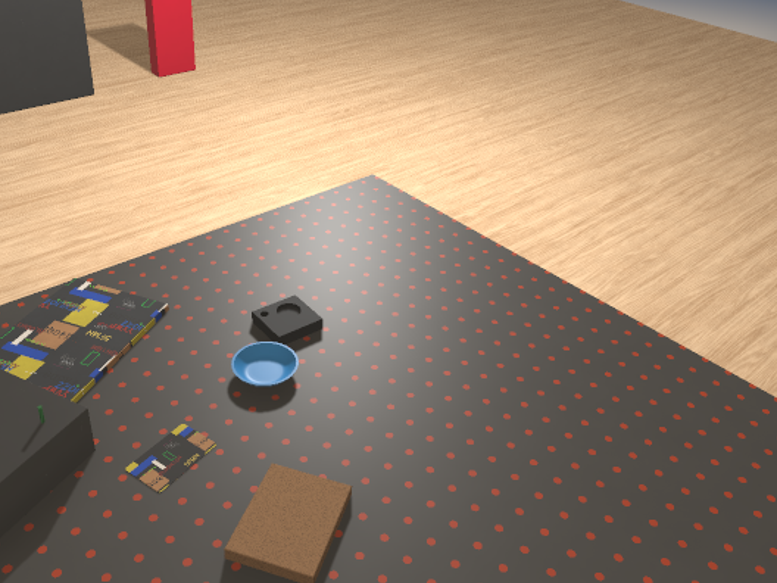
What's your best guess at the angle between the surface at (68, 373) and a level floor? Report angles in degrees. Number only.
0
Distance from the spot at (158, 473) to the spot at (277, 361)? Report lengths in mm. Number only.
216
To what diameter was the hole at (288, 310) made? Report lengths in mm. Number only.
34
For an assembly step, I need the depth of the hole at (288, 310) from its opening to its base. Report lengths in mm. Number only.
6
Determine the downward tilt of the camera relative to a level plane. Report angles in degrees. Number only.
35
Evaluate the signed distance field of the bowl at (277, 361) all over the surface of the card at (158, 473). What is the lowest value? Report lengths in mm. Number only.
84
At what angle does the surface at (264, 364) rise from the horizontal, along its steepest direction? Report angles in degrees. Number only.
2
